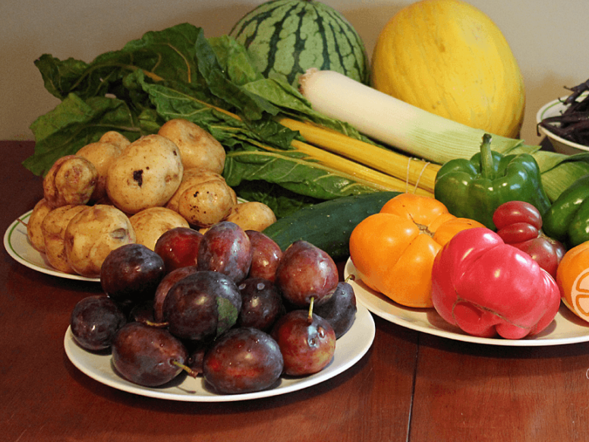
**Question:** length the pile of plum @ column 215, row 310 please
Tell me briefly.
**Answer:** About 18 cm, I think.

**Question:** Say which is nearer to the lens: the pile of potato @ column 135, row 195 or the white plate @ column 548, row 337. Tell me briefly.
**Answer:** That's the white plate.

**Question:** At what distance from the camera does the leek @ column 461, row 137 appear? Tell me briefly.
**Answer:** The depth is 91 cm.

